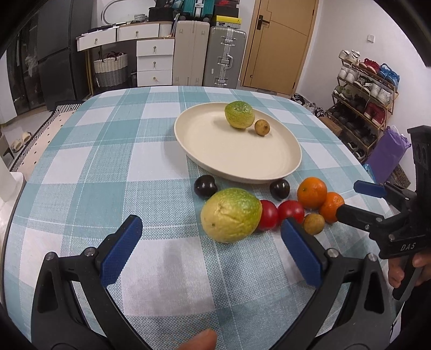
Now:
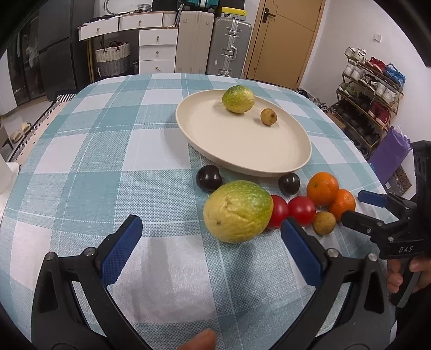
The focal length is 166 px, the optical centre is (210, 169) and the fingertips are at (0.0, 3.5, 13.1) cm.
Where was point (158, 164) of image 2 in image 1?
[160, 175]
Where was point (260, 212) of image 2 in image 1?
[249, 214]
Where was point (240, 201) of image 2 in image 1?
[231, 206]
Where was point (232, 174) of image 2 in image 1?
[227, 183]
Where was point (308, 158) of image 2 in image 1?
[298, 164]
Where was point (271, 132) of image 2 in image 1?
[264, 142]
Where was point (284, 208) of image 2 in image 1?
[273, 211]
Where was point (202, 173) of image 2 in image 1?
[199, 182]
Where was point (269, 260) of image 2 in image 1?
[262, 258]
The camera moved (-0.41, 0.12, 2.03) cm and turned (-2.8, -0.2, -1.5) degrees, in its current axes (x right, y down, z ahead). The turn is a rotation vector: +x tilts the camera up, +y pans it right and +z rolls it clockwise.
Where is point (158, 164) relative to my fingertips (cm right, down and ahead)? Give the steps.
Match in image 1: (160, 175)
Lens distortion: small
With the camera's turn undone = (160, 175) rotated by (2.8, 0.2, 1.5) degrees = (161, 166)
Parallax in x = 161 - 158 = 3 px, too small to triangulate
Estimated depth ~ 18.4 cm
Right of the camera ~ -6.0 cm
Down from the camera ~ -0.5 cm
From the fingertips = (right, down, depth) - fingertips = (-6.0, -0.5, 18.4) - (0.0, 3.5, 13.1) = (-6.0, -4.0, 5.3) cm
Between the fingers? no
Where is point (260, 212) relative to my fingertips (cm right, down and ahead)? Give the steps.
Match in image 1: (249, 214)
Lens distortion: small
With the camera's turn undone = (249, 214) rotated by (2.8, 0.2, 1.5) degrees = (248, 206)
Parallax in x = 248 - 260 = -12 px
Pixels from centre = 248 - 210 = 38 px
Depth = (focal length * move right - pixels from centre * move ahead) / parallax = (166 * (-0.41) - 38 * 2.03) / (-12) = (-68.06 - 77.14) / (-12) = -145.2 / (-12) = 12.1 cm
Right of the camera ~ 3.8 cm
Down from the camera ~ 3.4 cm
From the fingertips = (right, down, depth) - fingertips = (3.8, 3.4, 12.1) - (0.0, 3.5, 13.1) = (3.8, -0.1, -1.0) cm
Between the fingers? maybe
